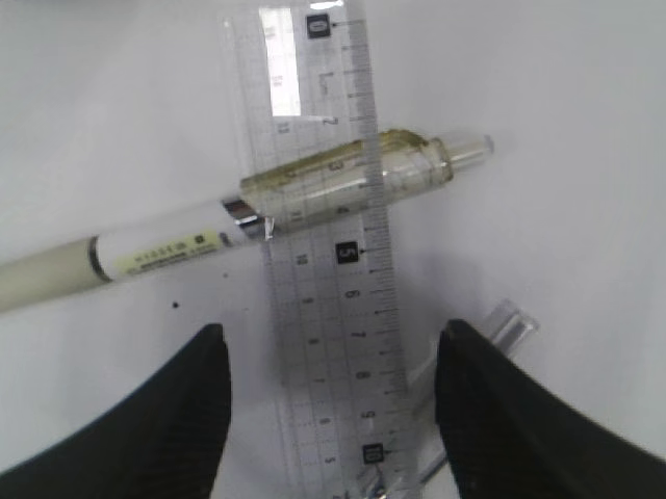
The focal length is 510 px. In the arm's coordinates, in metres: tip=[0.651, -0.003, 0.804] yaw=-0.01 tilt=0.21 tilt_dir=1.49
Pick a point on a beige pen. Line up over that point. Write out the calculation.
Beige pen: pixel (261, 222)
Where the gripper would land: (329, 323)
Offset right in the picture ≈ -0.015 m
Offset up in the picture ≈ 0.028 m
Picture right, in the arm's axes = (cos(yaw), sin(yaw)) = (cos(-0.01), sin(-0.01)) = (1.000, -0.010)
Picture up, in the arm's axes = (-sin(yaw), cos(yaw)) = (0.010, 1.000)
Move = offset right × picture right + offset up × picture up = -0.015 × (1.000, -0.010) + 0.028 × (0.010, 1.000) = (-0.015, 0.028) m
Goal = tip + move = (0.651, -0.003) + (-0.015, 0.028) = (0.636, 0.025) m
Distance to move = √((-0.015)² + 0.028²) = 0.032 m
Lined up already (within 0.02 m)? 0.032 ≥ 0.02, so no
